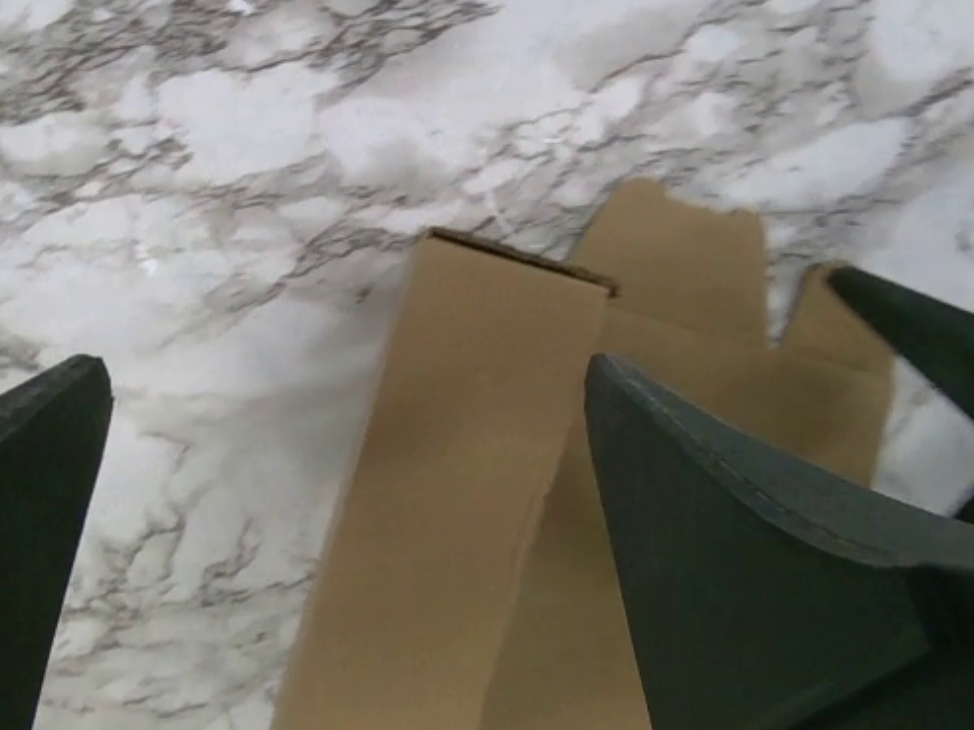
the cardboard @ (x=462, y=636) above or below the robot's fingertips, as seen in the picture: Below
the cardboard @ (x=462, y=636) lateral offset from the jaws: Right 3 cm
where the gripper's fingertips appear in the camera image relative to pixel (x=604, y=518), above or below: Above
